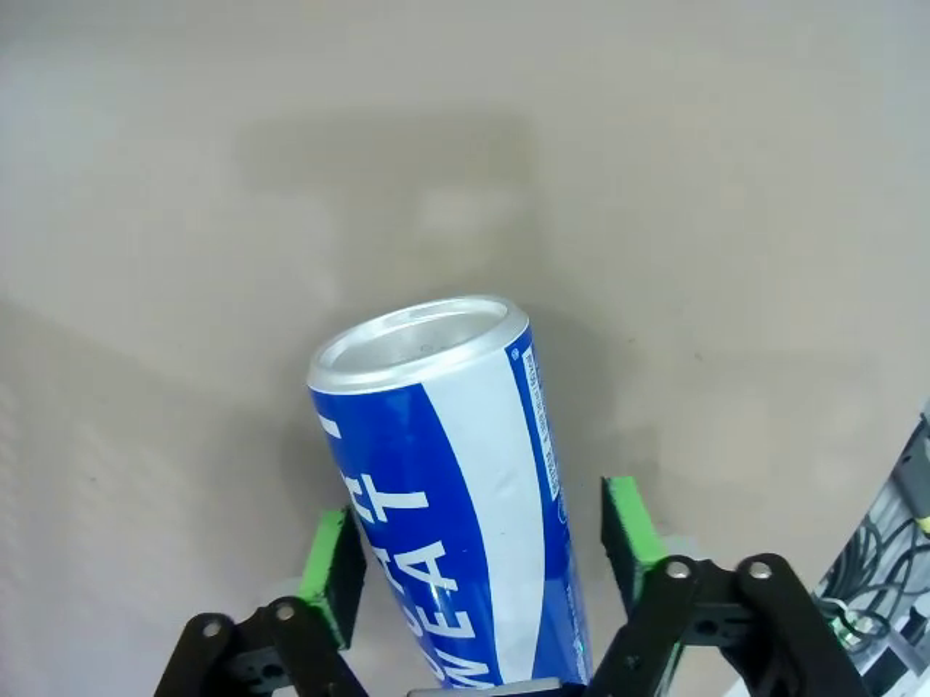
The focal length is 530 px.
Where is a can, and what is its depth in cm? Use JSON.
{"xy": [427, 392], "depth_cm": 9.3}
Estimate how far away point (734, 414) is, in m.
0.164
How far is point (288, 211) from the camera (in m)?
0.124
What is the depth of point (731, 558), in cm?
18.9
